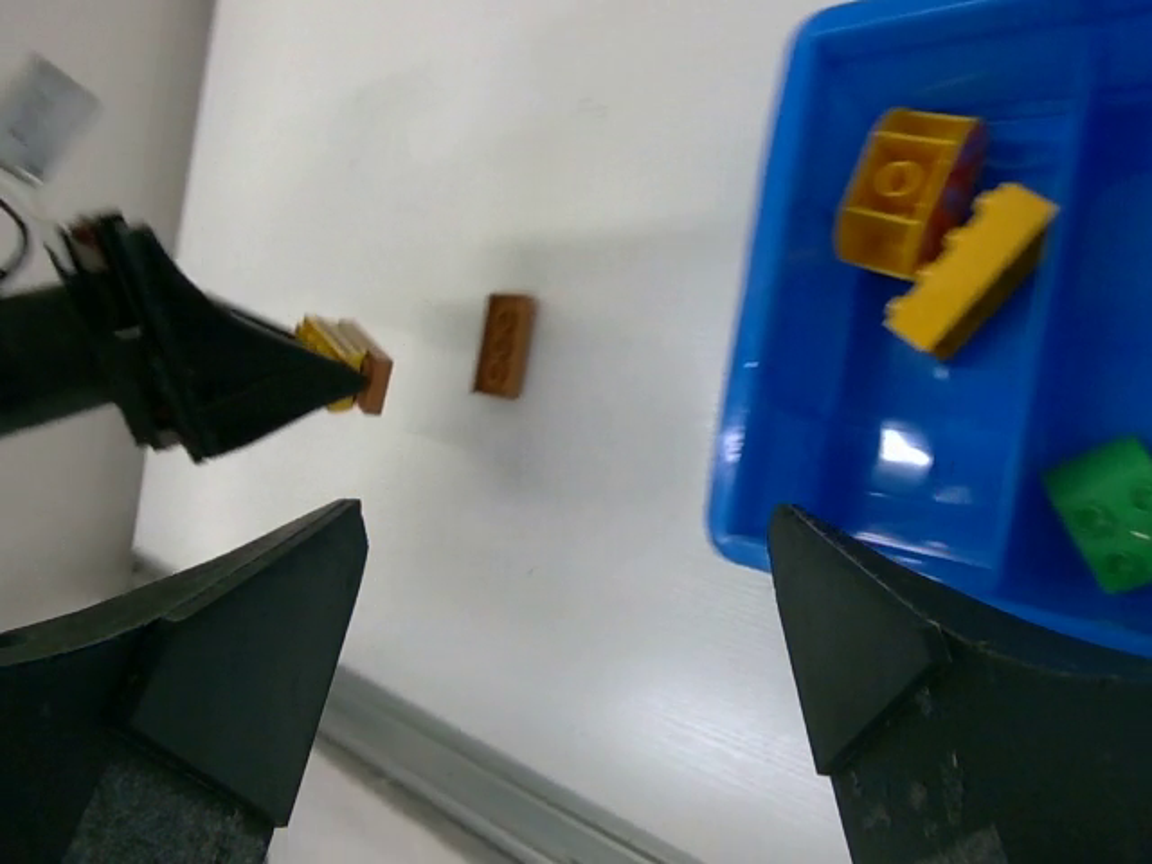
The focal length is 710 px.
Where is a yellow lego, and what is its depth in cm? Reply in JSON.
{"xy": [990, 256], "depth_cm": 24.9}
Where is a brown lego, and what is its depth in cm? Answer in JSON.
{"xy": [506, 342], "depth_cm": 42.9}
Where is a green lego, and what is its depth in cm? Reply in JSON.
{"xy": [1102, 490], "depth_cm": 23.5}
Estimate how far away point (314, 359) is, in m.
0.33
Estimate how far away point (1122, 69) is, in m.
0.23
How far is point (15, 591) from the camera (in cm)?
71.0
